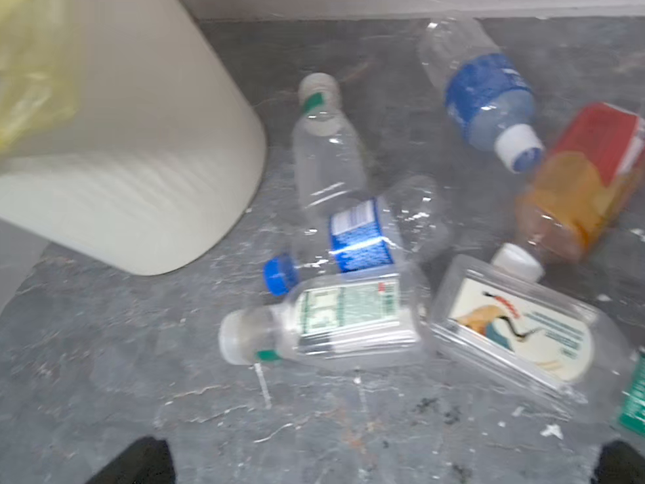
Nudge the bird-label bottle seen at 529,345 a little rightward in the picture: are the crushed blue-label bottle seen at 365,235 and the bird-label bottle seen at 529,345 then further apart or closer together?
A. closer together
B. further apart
B
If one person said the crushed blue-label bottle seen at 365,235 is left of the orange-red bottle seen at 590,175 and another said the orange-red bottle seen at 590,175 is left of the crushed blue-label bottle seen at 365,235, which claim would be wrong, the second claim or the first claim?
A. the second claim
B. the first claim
A
